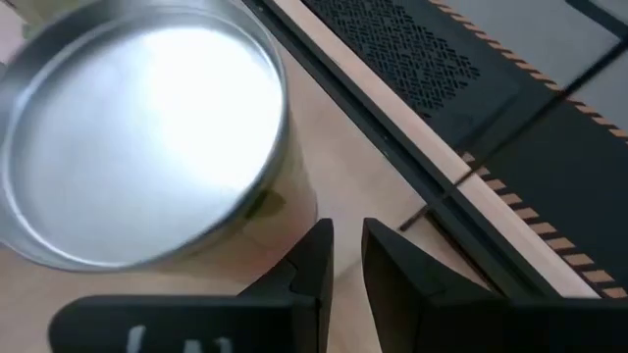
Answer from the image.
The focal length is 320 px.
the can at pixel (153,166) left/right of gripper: left
